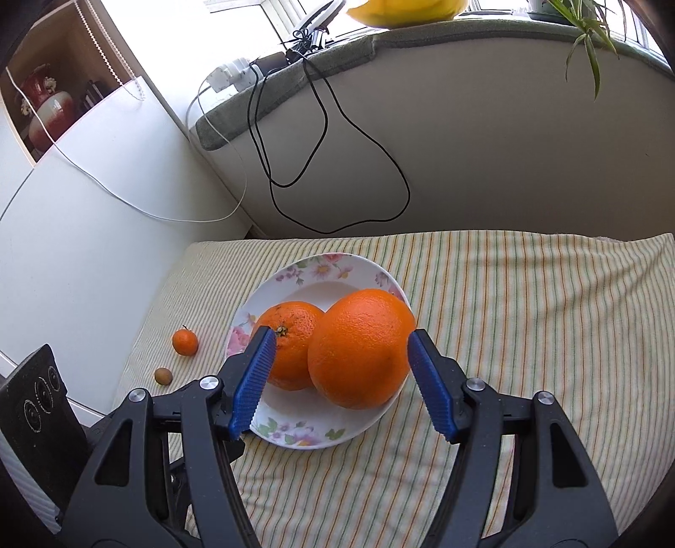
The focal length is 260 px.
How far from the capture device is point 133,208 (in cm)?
38.1

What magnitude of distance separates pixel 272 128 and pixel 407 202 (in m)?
0.272

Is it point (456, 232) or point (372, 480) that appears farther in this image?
point (456, 232)

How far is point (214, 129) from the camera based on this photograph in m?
0.420

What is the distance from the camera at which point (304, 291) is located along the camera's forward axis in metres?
0.253

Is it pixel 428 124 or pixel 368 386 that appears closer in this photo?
pixel 368 386

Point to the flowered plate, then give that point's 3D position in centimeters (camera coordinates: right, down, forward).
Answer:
(295, 270), at (-4.3, 0.4, 25.7)

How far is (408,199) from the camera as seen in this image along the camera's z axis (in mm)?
442

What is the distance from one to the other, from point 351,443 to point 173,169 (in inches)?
22.80

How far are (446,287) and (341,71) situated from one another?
0.309 metres

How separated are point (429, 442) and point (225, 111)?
553 mm

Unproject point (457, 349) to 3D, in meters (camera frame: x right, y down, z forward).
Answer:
(0.090, 0.064, 0.176)

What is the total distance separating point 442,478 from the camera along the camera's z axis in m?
0.121

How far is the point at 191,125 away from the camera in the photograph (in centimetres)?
44.9

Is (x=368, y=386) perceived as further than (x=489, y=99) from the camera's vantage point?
No

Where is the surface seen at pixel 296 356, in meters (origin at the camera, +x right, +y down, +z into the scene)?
(-0.029, 0.062, 0.168)

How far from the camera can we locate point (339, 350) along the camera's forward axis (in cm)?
12.8

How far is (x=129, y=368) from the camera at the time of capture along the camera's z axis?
0.335 meters
